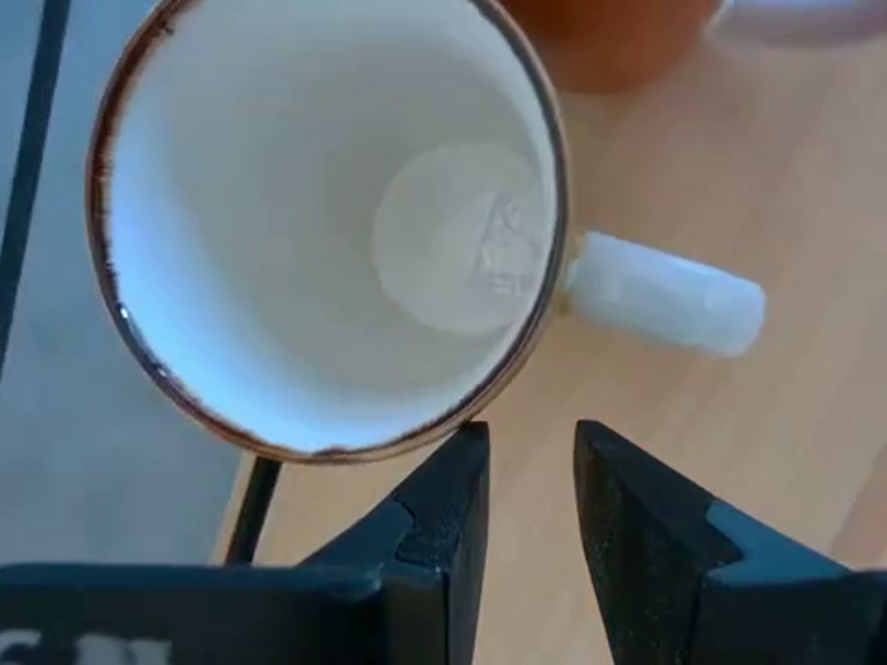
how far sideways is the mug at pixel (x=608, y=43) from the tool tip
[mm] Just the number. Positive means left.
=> -24
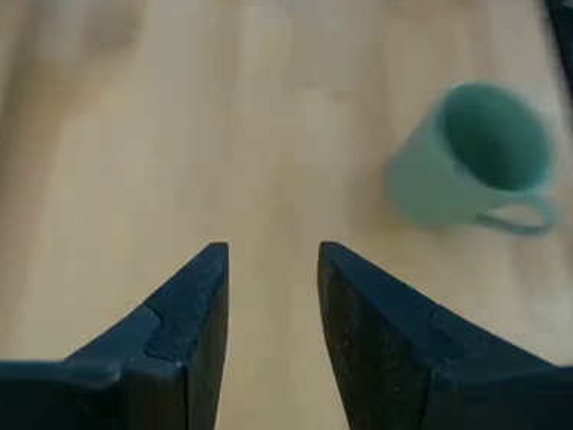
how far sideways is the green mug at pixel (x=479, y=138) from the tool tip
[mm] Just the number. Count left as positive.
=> -192
